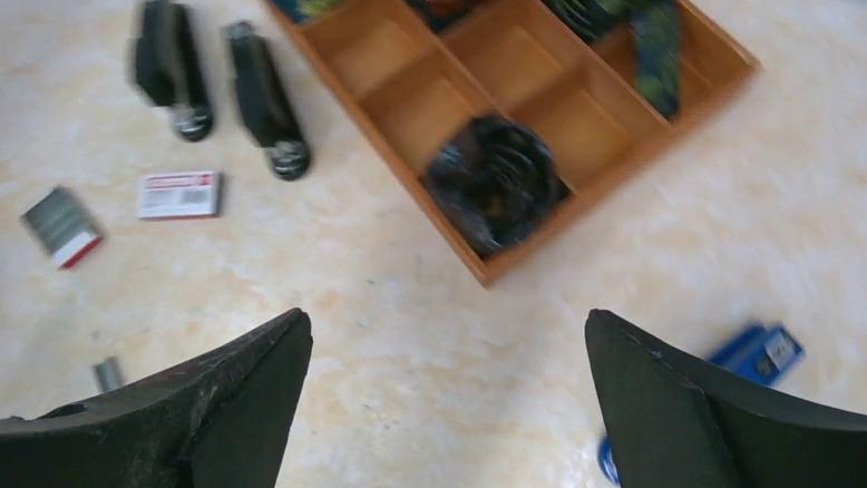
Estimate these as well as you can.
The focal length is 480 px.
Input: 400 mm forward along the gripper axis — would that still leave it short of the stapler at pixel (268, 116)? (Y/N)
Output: N
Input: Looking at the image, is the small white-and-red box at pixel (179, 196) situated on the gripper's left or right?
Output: left
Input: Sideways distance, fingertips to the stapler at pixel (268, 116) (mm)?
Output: 139 mm to the left
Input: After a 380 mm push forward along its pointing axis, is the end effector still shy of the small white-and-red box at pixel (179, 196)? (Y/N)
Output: N
